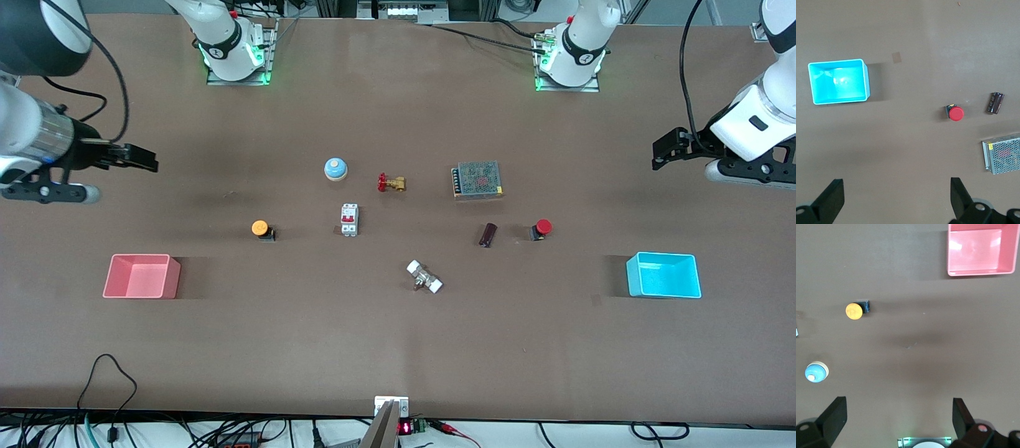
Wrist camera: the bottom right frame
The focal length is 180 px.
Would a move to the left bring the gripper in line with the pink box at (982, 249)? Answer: no
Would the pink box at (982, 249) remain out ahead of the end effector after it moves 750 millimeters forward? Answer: no
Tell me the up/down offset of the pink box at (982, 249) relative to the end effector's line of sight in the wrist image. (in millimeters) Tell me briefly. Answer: 239 millimeters up in the tool frame.
